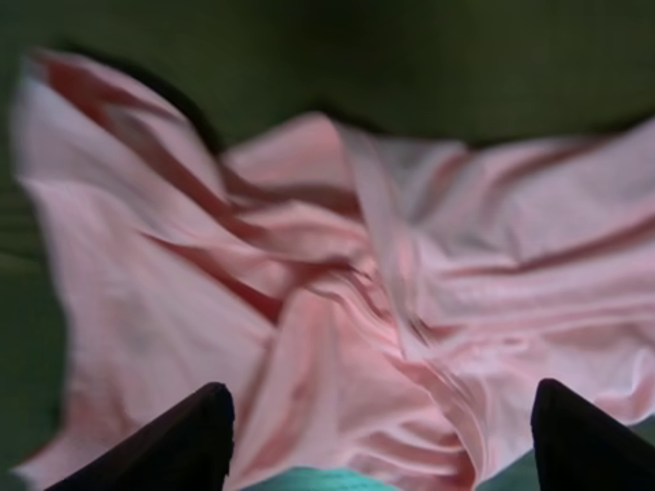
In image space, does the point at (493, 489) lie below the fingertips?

Yes.

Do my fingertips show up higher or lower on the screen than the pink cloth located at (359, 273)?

Lower.

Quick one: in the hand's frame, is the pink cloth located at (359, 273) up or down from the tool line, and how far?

Down: 5.5 centimetres.

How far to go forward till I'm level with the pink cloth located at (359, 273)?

Approximately 15.4 centimetres.

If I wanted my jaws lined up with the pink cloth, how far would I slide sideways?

Left: 0.7 centimetres.

